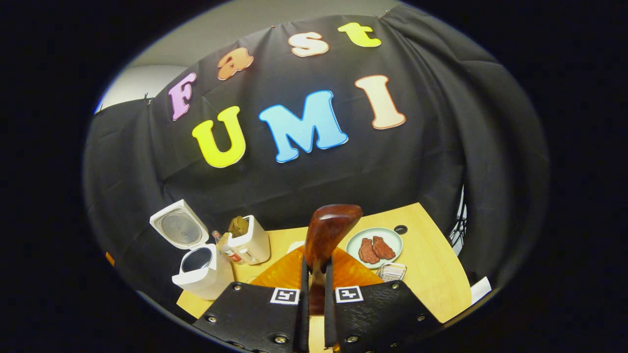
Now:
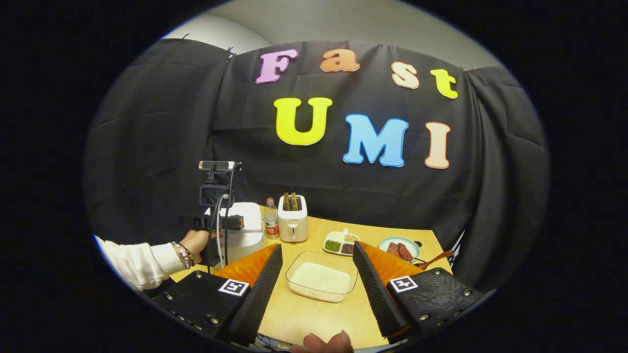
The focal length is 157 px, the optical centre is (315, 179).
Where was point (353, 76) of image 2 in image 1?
[252, 71]
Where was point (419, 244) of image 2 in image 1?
[402, 229]
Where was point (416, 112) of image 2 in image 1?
[337, 75]
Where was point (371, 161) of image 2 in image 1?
[307, 150]
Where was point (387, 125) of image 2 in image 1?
[307, 104]
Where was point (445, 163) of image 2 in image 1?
[400, 118]
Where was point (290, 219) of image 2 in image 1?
[238, 246]
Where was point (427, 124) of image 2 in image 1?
[356, 83]
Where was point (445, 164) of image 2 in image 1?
[400, 119]
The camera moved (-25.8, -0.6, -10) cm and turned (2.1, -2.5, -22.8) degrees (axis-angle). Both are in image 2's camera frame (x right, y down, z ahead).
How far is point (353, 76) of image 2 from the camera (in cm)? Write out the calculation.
Match in image 1: (252, 71)
Lens distortion: too large to triangulate
Depth ≈ 70.0 cm
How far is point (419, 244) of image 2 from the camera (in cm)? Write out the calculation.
Match in image 1: (402, 229)
Lens distortion: too large to triangulate
Depth ≈ 60.4 cm
